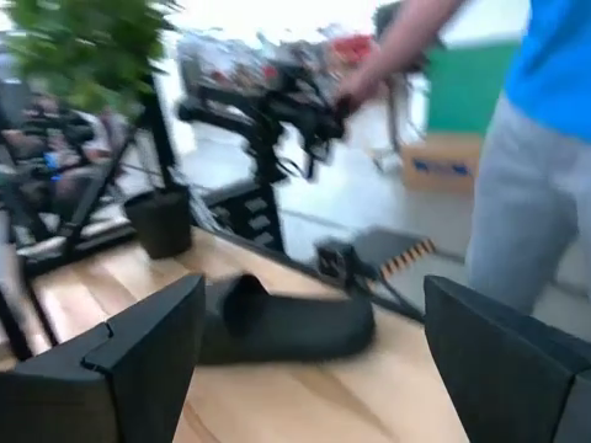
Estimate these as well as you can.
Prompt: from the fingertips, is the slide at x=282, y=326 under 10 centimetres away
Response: no

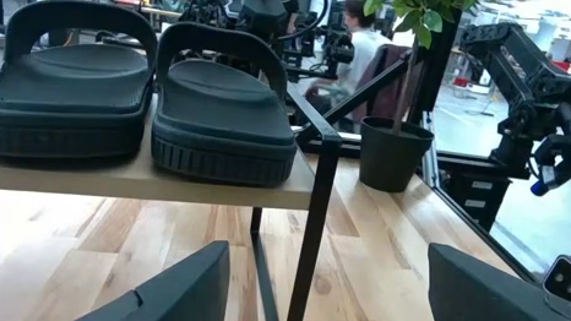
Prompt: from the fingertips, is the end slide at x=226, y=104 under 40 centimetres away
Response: yes

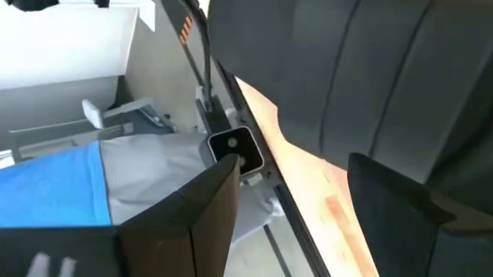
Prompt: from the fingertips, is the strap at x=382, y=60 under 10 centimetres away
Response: yes

